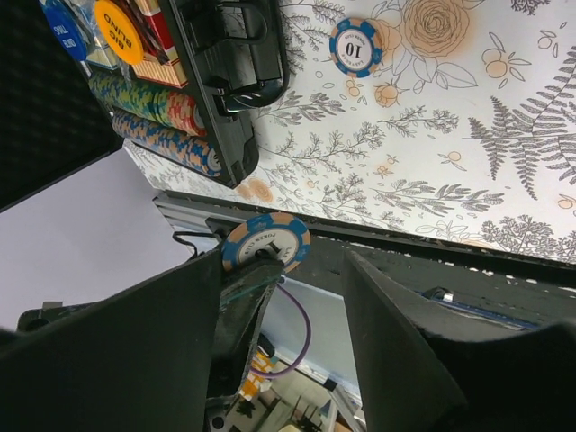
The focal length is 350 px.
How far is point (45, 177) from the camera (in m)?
0.44
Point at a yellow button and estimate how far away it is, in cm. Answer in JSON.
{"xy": [117, 27], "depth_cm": 26.8}
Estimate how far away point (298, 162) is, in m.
0.37
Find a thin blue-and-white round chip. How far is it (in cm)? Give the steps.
Position in the image: (276, 233)
Edges: (225, 240), (310, 243)
Apparent size = √((310 − 225)² + (243 − 240)²) = 85 px
Actual size ≈ 3.8 cm
Distance = focal length × actual size ÷ apparent size = 350 × 3.8 ÷ 85 = 15.6 cm
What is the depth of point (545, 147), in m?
0.21
